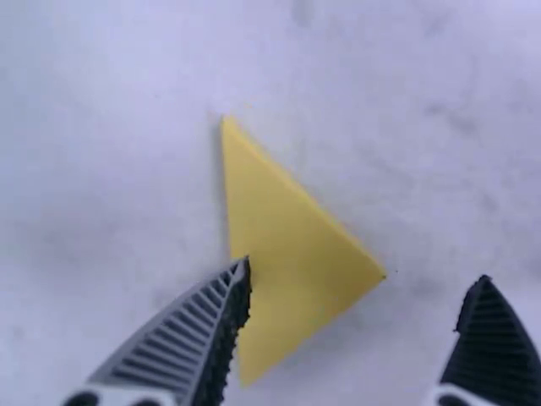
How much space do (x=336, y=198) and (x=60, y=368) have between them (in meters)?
0.124

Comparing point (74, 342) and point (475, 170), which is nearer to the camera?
point (475, 170)

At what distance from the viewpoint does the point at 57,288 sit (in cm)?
13.6

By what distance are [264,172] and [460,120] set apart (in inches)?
2.36

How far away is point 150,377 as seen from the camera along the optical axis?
8.1 centimetres

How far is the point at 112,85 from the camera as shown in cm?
11.4

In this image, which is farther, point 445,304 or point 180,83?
point 445,304

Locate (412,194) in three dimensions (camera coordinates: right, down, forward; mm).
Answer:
(45, -4, 121)

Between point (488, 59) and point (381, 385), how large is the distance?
11.8 cm

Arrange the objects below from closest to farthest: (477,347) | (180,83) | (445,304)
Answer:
(477,347), (180,83), (445,304)

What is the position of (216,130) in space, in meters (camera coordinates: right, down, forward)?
(-0.016, -0.023, 0.117)

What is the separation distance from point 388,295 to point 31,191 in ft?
0.407

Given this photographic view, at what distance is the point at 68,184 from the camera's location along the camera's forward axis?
0.124 m

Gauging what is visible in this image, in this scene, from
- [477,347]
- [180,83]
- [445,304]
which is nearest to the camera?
[477,347]

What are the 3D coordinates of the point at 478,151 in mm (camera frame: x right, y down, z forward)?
(63, -16, 116)

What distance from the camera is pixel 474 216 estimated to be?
123 mm

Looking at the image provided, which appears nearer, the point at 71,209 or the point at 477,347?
the point at 477,347

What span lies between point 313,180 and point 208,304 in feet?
0.162

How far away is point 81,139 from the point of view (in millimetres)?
119

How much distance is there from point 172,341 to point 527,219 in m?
0.113

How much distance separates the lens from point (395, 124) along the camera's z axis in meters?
0.114

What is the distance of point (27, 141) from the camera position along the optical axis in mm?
119

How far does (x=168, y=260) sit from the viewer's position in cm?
13.1
